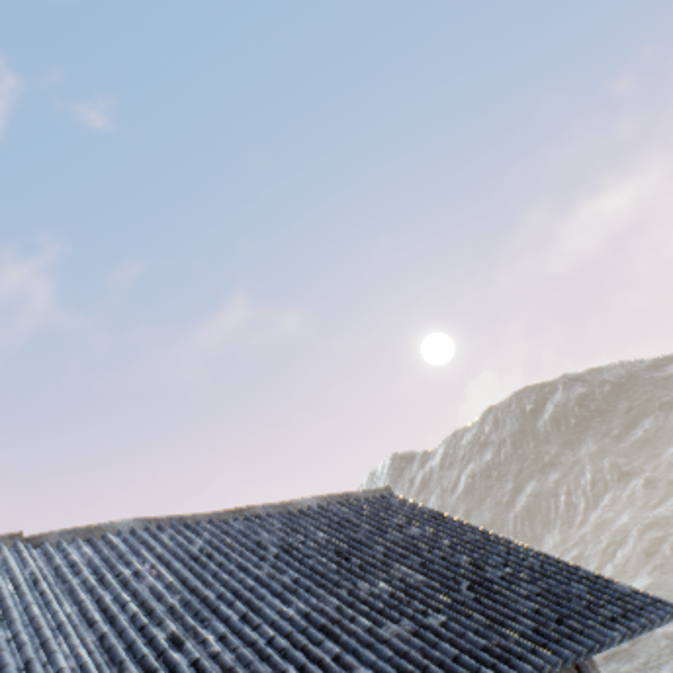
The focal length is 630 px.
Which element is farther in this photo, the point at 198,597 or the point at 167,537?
the point at 167,537

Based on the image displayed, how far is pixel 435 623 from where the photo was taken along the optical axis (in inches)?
254

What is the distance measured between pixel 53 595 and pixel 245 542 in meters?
2.48

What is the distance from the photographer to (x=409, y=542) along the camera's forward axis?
28.2 ft

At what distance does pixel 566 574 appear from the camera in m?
7.94

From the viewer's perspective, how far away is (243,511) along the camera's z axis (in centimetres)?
911

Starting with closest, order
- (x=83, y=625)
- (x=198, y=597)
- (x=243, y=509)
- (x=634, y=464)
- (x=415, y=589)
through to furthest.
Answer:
(x=83, y=625) < (x=198, y=597) < (x=415, y=589) < (x=243, y=509) < (x=634, y=464)

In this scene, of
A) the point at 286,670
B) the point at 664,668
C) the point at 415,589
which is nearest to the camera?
the point at 286,670

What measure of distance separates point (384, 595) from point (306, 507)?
307 centimetres

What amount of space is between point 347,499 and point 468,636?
4.20 metres

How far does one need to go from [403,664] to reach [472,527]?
13.6ft

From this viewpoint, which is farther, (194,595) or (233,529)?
(233,529)

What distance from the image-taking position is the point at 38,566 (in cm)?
667

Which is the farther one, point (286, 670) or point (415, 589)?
point (415, 589)

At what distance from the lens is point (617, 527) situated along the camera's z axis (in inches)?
2774

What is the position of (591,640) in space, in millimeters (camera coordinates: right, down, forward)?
(2365, 2895, 6430)

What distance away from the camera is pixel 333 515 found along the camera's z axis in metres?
9.52

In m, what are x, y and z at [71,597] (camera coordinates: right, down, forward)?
(-2.69, 2.61, 6.14)

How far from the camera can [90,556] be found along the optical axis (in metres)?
7.04

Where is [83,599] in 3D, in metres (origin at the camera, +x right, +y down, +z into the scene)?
(-2.52, 2.57, 6.02)

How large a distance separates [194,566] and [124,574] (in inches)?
30.4

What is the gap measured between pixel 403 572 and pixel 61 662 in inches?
157

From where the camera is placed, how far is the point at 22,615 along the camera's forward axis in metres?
5.62
